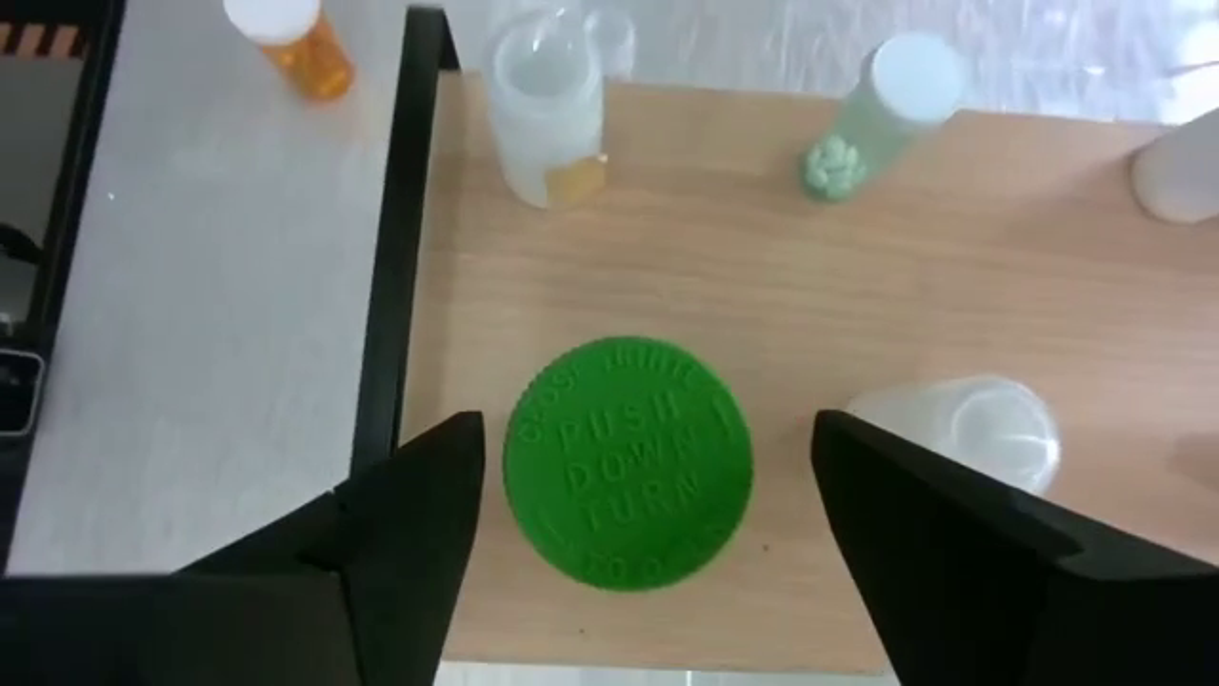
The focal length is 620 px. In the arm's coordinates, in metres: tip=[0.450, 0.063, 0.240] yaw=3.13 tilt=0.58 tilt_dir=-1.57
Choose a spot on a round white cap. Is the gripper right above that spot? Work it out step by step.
Round white cap: at (917, 65)
Spot straight below the gripper: (665, 443)
Offset right in the picture ≈ 0.069 m
Offset up in the picture ≈ 0.099 m
Picture right, in the arm's axes = (cos(yaw), sin(yaw)) = (cos(3.13), sin(3.13)) = (-1.000, 0.012)
Picture up, in the arm's axes = (-sin(yaw), cos(yaw)) = (-0.012, -1.000)
Move = offset right × picture right + offset up × picture up = 0.069 × (-1.000, 0.012) + 0.099 × (-0.012, -1.000) = (-0.070, -0.098) m
New position = tip + move = (0.450, 0.063) + (-0.070, -0.098) = (0.380, -0.035) m
Distance to move = √((-0.070)² + (-0.098)²) = 0.120 m
Lined up (within 0.02 m)? 0.120 ≥ 0.02, so no
